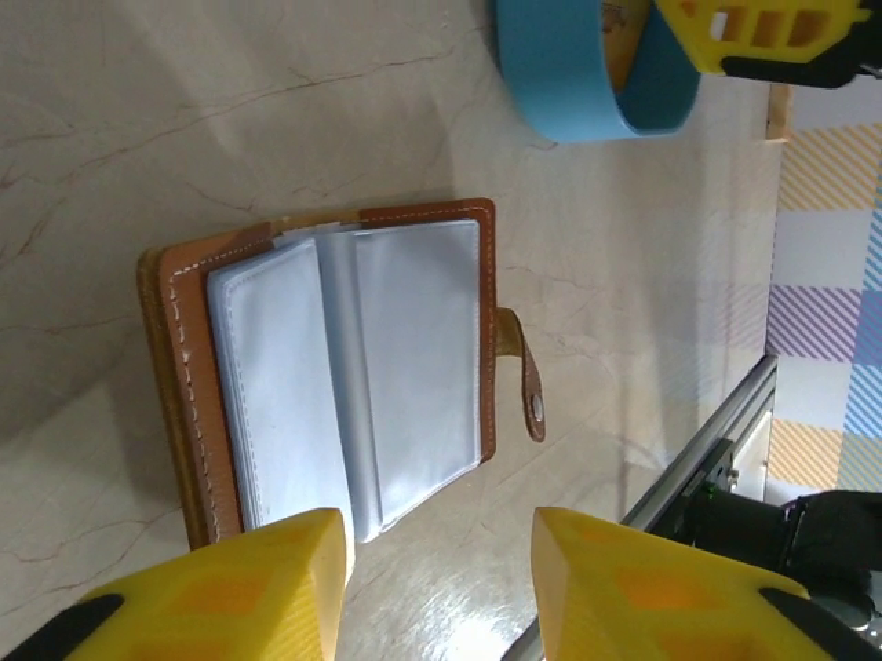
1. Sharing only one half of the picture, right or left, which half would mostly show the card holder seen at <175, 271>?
Left
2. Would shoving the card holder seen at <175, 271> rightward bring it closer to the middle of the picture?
Yes
